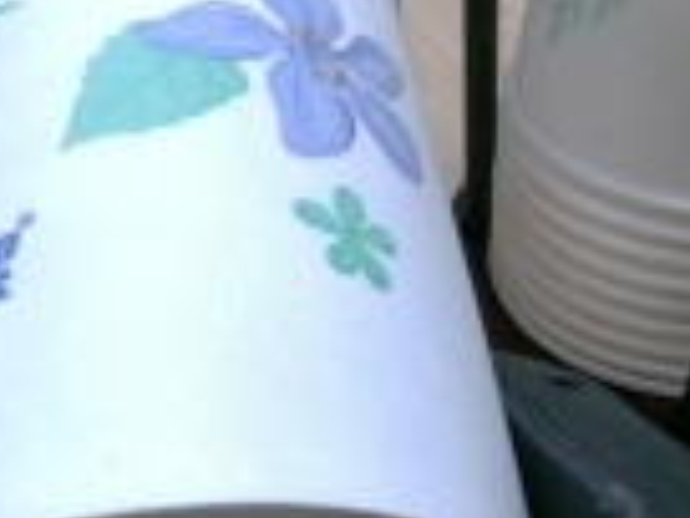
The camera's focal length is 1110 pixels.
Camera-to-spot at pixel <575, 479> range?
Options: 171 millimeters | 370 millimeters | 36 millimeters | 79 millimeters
79 millimeters
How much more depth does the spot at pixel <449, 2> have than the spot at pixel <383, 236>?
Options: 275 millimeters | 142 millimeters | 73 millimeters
275 millimeters
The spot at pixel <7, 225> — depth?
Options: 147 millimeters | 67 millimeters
67 millimeters
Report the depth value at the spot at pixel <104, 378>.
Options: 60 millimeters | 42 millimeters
60 millimeters
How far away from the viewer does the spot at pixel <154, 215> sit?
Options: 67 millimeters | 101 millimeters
67 millimeters
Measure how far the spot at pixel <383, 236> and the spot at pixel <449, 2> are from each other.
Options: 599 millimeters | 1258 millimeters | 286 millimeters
286 millimeters
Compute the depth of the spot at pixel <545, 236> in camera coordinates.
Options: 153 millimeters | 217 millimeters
217 millimeters
